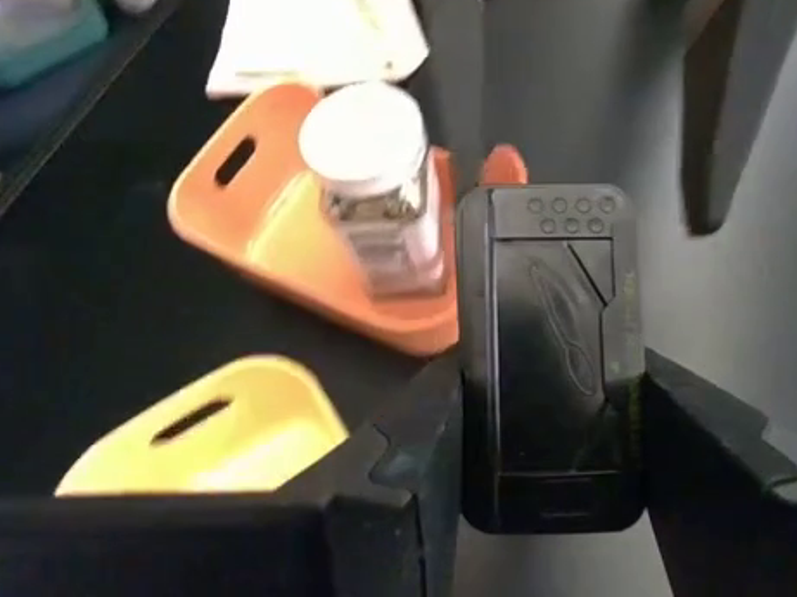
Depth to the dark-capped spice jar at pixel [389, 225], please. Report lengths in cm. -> 24.0cm
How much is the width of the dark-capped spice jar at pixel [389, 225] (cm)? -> 4.8cm
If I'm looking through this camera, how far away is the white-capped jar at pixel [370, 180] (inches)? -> 8.4in
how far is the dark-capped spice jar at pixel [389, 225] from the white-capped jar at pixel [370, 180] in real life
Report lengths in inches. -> 1.2in
